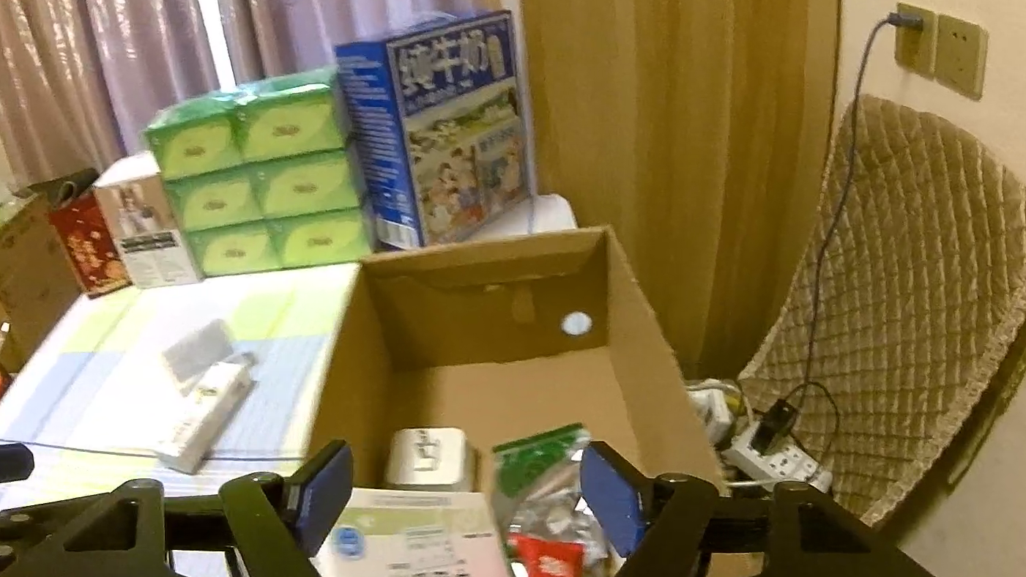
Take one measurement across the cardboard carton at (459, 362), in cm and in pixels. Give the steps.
Physical size ≈ 22.5 cm
Edge pixels: (328, 367), (673, 355)
Size in the image = √((673 − 328)² + (367 − 355)²) = 345 px
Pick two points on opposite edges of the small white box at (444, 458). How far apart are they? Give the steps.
Physical size ≈ 6.4 cm
Edge pixels: (390, 456), (474, 460)
Size in the image = √((474 − 390)² + (460 − 456)²) = 84 px
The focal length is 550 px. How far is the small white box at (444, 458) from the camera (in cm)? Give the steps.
Depth = focal length × physical size / size in the image = 550 × 6.4 / 84 = 41.9 cm
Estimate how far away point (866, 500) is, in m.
0.561
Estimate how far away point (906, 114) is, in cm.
48.9
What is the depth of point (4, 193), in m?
1.168
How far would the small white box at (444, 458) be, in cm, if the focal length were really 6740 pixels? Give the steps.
Depth = focal length × physical size / size in the image = 6740 × 6.4 / 84 = 513.5 cm
